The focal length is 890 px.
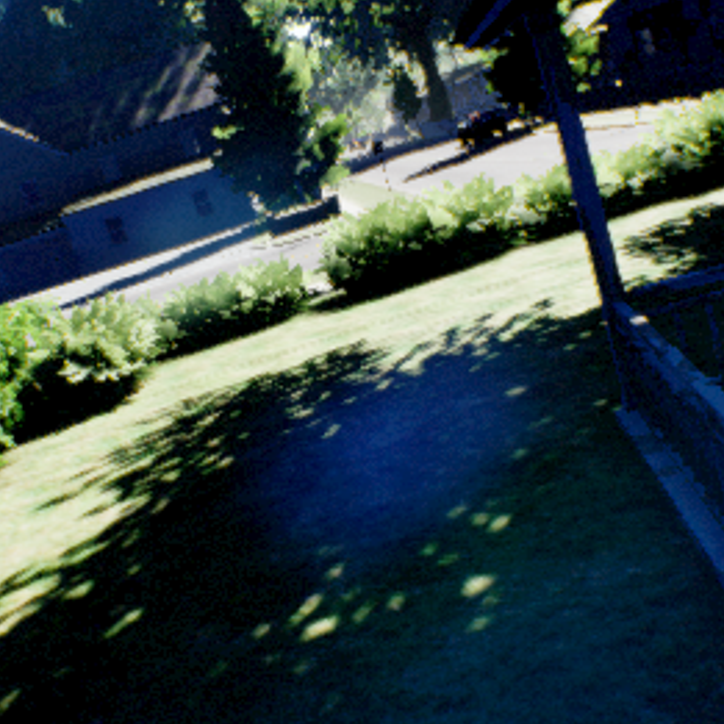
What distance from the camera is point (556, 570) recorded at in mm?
6087

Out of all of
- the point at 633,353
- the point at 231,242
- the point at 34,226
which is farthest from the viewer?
the point at 34,226

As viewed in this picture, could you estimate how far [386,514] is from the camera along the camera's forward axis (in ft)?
25.1

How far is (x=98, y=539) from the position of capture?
9027 mm

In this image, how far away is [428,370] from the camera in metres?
11.4

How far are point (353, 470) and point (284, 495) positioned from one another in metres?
0.72

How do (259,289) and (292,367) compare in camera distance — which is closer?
(292,367)

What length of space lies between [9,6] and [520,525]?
66836 mm

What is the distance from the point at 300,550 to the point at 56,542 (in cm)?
330

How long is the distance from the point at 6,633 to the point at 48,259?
160ft

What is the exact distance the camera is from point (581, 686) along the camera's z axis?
16.2 feet

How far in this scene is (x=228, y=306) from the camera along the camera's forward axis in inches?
690

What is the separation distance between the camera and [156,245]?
48269mm

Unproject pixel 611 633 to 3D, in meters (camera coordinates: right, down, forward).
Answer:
(1.42, 1.55, 5.28)

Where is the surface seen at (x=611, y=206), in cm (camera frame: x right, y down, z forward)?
(500, -315, 1813)

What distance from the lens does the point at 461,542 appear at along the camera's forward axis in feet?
22.4

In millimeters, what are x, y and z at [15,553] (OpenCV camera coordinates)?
(-3703, 2032, 9341)

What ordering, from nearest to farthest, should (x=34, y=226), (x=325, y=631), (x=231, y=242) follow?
(x=325, y=631)
(x=231, y=242)
(x=34, y=226)

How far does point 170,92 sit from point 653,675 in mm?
52866

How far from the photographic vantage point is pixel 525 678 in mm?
5118

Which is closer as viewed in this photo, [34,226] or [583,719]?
[583,719]

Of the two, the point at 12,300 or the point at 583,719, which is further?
the point at 12,300

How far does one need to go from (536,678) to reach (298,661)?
162 centimetres
